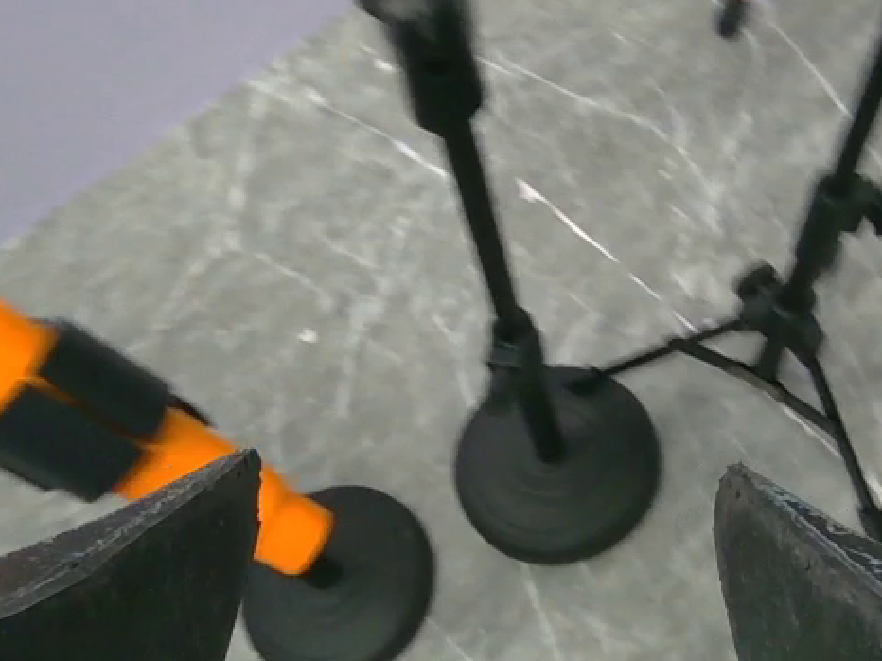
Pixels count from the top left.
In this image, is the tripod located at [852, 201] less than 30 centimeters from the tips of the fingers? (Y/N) Y
